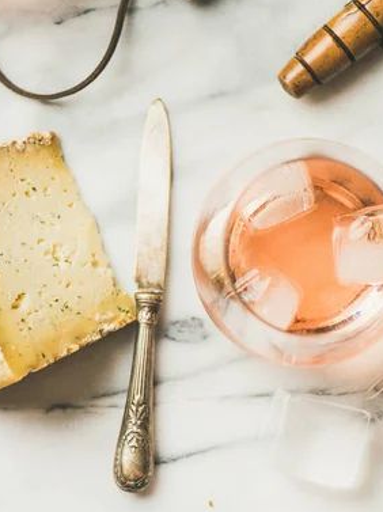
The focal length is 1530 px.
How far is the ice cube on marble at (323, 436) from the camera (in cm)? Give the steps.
Edge pixels: (273, 442), (373, 442)
Actual size parallel to the image plane ≈ 4.5 cm
Size in pixels = 373 - 273 = 100 px
Distance from the camera = focal length · actual size / size in pixels = 1530 · 4.5 / 100 = 68.8 cm
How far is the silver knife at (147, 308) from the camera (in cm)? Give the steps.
Edge pixels: (165, 106), (130, 493)
Actual size parallel to the image plane ≈ 17.8 cm
Size in pixels = √((165 - 130)² + (493 - 106)²) = 389 px
Distance from the camera = focal length · actual size / size in pixels = 1530 · 17.8 / 389 = 70.0 cm
